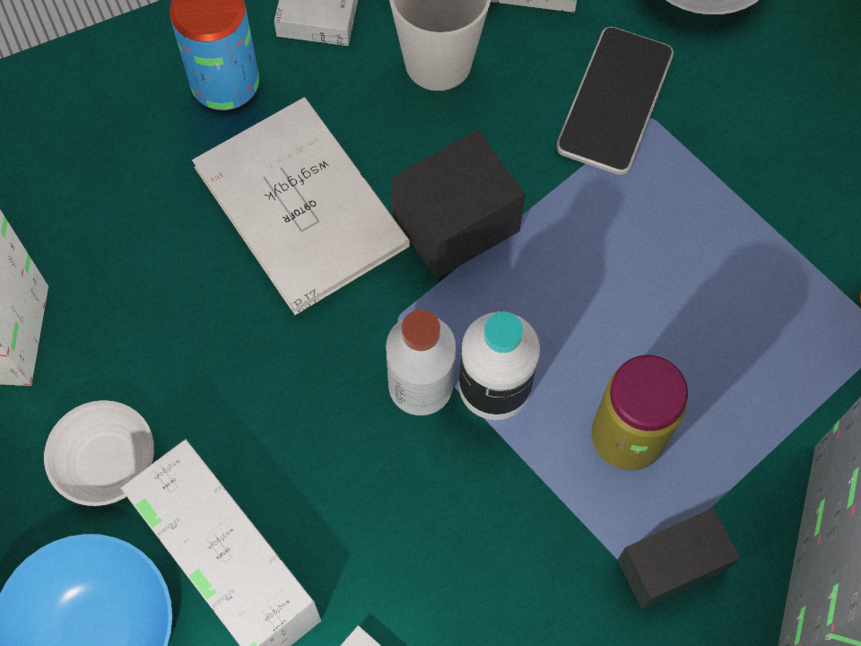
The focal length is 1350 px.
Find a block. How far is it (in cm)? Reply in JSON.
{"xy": [677, 558], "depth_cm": 107.4}
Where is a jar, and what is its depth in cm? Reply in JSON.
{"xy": [639, 412], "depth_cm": 104.3}
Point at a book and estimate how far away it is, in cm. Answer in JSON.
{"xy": [300, 205], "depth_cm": 122.6}
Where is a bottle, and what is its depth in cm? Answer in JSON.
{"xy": [498, 365], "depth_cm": 107.2}
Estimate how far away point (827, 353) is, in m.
1.191
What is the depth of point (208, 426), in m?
1.162
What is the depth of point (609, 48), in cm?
130.0
